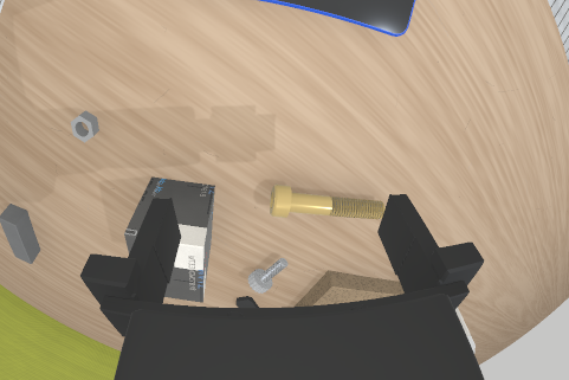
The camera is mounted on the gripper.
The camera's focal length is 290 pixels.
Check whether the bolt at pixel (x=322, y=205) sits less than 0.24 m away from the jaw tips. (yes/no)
yes

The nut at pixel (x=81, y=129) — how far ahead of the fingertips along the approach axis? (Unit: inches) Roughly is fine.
3 in

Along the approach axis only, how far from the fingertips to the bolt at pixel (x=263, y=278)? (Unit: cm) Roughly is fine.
7 cm

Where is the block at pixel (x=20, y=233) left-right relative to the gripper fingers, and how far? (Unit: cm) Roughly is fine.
left 27 cm

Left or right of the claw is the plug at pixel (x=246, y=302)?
left

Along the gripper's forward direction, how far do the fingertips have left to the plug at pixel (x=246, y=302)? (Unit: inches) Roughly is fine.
3 in

